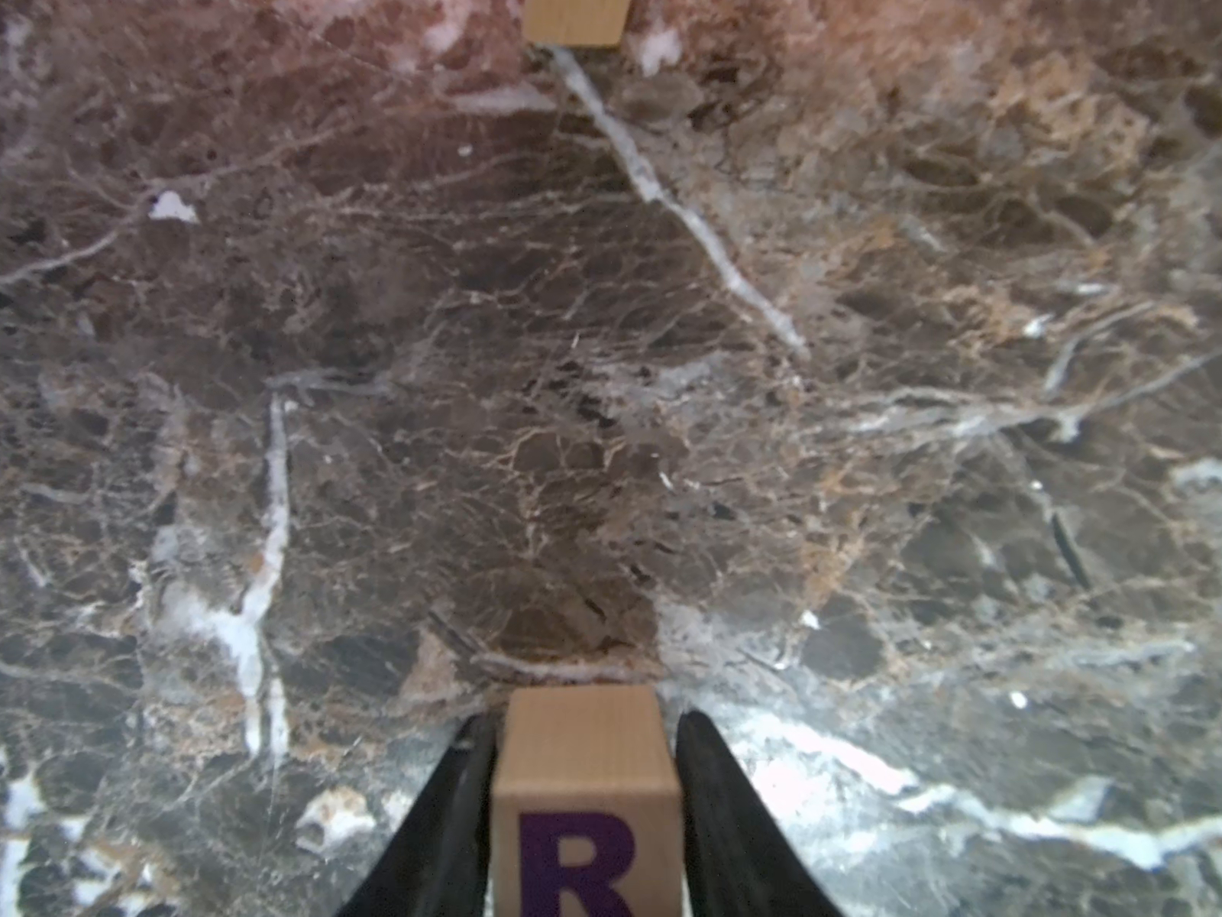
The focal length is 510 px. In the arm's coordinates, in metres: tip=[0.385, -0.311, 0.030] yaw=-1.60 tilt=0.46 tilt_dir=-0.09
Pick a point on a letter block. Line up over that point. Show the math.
Letter block: pixel (584, 762)
Where the gripper would land: (578, 735)
Offset right in the picture ≈ 0.001 m
Offset up in the picture ≈ 0.004 m
Picture right, in the arm's axes = (cos(yaw), sin(yaw)) = (cos(-1.60), sin(-1.60)) = (-0.029, -1.000)
Picture up, in the arm's axes = (-sin(yaw), cos(yaw)) = (1.000, -0.029)
Move = offset right * picture right + offset up * picture up = 0.001 * (-0.029, -1.000) + 0.004 * (1.000, -0.029) = (0.004, -0.001) m
Target = tip + move = (0.385, -0.311) + (0.004, -0.001) = (0.389, -0.312) m
Distance to move = sqrt(0.004^2 + (-0.001)^2) = 0.004 m
Lined up already (within 0.02 m)? 0.004 < 0.02, so yes
